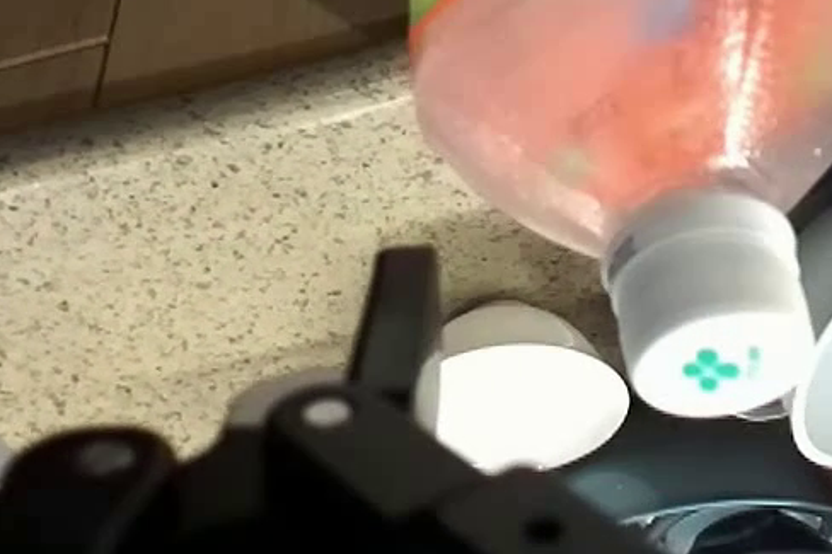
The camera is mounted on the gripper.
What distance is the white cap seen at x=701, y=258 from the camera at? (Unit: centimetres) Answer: That's 19.6 cm.
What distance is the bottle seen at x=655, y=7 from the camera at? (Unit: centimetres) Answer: That's 21.0 cm.
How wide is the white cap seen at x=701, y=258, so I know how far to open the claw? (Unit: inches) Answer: 1.1 in, roughly.
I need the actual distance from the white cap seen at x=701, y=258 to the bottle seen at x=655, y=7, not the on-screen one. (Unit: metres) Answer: I'd say 0.044 m.
